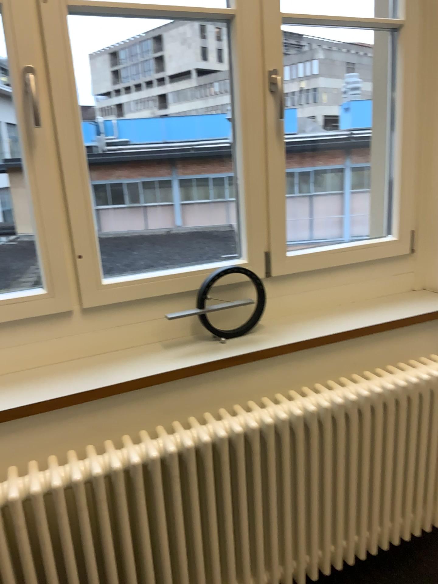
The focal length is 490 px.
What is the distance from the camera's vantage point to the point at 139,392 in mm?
1323

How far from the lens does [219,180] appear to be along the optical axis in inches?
143

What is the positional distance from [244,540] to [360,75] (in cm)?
184

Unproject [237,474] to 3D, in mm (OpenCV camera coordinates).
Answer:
(53, 521, 1345)

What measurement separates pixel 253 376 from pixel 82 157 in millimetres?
793

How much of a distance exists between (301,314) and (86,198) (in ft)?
2.69

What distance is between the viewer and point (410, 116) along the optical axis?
1.69 metres

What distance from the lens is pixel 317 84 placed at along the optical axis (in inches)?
93.0

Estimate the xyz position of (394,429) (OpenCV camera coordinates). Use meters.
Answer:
(0.55, 0.45, 1.52)

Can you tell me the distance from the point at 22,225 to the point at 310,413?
6.56 feet

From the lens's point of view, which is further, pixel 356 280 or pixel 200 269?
pixel 356 280

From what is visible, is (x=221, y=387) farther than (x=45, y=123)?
Yes

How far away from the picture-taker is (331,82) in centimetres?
228

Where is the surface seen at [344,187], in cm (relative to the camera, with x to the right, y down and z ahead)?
(58, -45, 225)

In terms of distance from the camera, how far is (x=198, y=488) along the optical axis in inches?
52.2

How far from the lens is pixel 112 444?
124cm

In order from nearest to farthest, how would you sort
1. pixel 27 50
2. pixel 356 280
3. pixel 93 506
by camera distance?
pixel 27 50 → pixel 93 506 → pixel 356 280

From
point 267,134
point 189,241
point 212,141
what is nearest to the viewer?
point 267,134

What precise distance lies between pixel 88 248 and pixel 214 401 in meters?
0.57

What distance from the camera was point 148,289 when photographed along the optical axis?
58.1 inches

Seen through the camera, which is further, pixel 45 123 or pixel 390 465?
pixel 390 465

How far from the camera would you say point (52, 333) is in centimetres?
140

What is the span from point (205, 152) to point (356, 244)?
1.99 metres
